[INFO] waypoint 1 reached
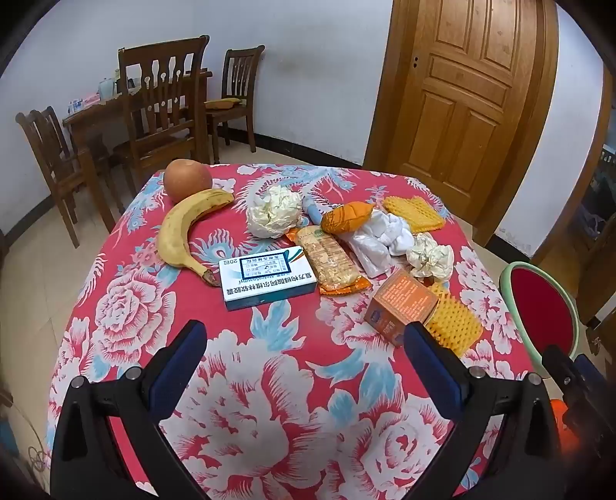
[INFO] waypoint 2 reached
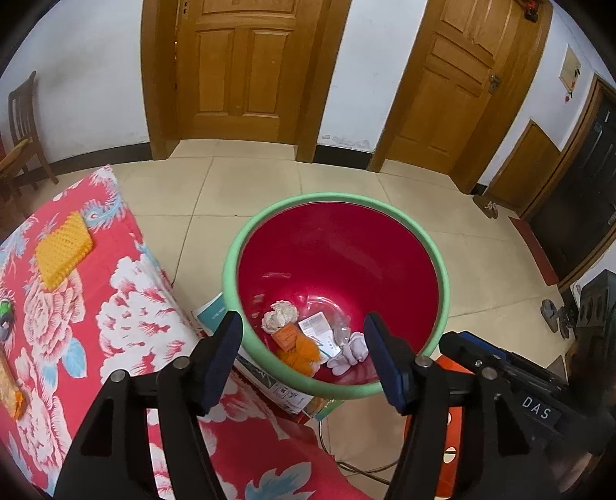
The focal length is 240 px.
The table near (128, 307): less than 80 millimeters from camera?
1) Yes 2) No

2) No

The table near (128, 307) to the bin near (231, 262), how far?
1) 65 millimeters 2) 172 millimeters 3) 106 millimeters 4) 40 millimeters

3) 106 millimeters

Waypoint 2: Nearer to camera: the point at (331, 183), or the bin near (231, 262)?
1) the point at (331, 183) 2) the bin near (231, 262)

2) the bin near (231, 262)

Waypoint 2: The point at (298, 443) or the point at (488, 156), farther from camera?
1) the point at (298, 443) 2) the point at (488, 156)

2) the point at (488, 156)

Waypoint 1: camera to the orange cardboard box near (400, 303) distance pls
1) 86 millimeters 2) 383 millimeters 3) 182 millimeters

3) 182 millimeters

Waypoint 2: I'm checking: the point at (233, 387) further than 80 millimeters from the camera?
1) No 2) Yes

2) Yes

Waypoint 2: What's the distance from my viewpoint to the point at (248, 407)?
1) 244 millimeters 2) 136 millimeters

2) 136 millimeters

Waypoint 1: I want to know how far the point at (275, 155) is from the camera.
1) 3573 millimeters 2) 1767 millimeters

2) 1767 millimeters

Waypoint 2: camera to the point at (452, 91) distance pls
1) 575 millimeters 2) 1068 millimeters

2) 1068 millimeters

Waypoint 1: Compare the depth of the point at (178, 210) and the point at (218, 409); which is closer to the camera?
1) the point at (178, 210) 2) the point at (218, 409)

2) the point at (218, 409)

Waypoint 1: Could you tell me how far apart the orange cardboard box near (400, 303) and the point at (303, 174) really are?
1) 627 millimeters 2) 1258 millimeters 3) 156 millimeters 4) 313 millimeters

4) 313 millimeters

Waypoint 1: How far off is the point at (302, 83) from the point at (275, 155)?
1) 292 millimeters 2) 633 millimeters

2) 633 millimeters

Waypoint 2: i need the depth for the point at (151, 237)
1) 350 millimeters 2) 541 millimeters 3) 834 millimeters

3) 834 millimeters

